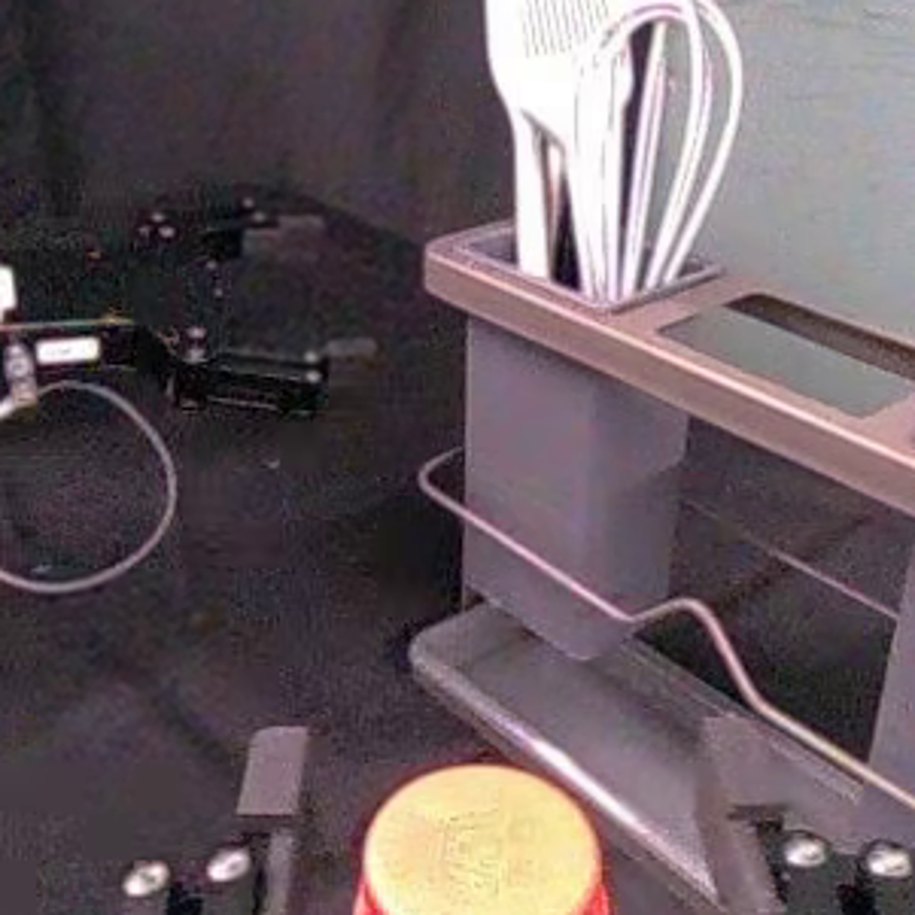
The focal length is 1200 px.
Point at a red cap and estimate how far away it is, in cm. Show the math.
Position in the image: (481, 889)
Edges: (354, 907), (607, 875)
Span in the image = sqrt((607 - 354)^2 + (907 - 875)^2) = 255 px
Real span: about 3.0 cm
Depth = focal length * real span / span in the image = 1200 * 3.0 / 255 = 14.1 cm
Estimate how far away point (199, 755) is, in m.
0.399
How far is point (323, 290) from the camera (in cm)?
75.6
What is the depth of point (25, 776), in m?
0.390
